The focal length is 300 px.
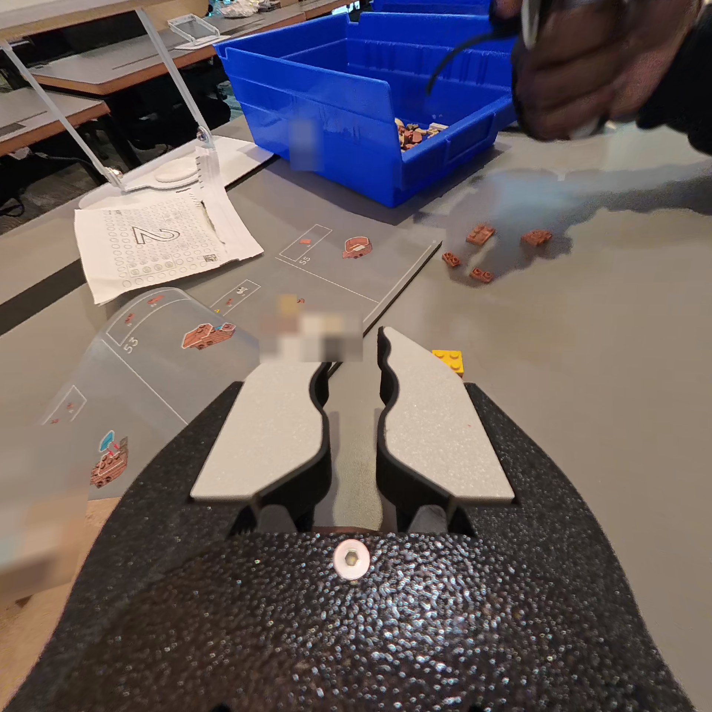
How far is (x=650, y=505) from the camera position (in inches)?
5.62

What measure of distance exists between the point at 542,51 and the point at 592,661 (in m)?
0.289

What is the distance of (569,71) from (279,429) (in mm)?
279

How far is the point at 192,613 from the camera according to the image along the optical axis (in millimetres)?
43

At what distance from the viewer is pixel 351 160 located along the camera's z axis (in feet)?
0.983

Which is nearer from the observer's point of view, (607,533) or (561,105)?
(607,533)

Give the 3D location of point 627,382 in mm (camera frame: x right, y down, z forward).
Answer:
(162, 16, 179)

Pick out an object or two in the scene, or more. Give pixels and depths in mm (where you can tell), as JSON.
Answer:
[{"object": "clear stand", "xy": [169, 173]}, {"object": "blue bin", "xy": [346, 127], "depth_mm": 275}, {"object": "white paper bag", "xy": [154, 246], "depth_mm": 286}, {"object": "grey table", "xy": [559, 385], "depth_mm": 182}, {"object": "instruction booklet", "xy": [300, 277], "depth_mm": 257}, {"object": "yellow plate", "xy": [448, 360]}]

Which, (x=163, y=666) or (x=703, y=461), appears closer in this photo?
(x=163, y=666)

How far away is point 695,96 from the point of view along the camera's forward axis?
8.49 inches

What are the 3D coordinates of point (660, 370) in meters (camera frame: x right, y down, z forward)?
(0.184, 0.009, 0.181)

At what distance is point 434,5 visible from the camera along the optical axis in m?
0.470

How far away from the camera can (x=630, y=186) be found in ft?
0.955

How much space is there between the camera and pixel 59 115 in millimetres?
325

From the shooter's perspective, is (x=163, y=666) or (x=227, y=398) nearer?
(x=163, y=666)

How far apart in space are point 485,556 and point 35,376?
317 mm

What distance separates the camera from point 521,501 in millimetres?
62

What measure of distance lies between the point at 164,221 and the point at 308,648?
0.394 m
